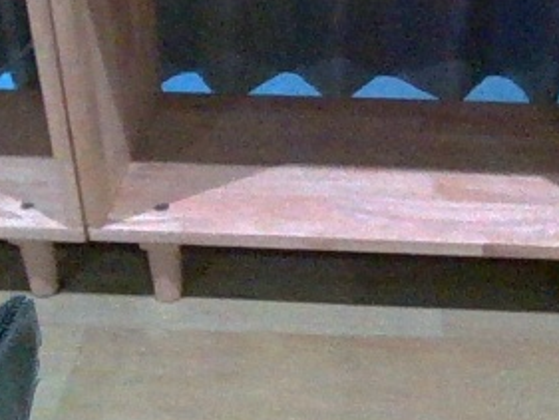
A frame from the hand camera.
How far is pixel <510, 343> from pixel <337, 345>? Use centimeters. Best guess: 17.8 cm.
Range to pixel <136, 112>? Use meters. Looks like 0.897 m.
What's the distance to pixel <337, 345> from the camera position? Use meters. Around 0.833 m.
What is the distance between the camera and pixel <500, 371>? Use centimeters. Around 80.0 cm.
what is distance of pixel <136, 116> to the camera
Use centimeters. About 89.9 cm.
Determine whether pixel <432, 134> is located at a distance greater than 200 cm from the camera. Nope
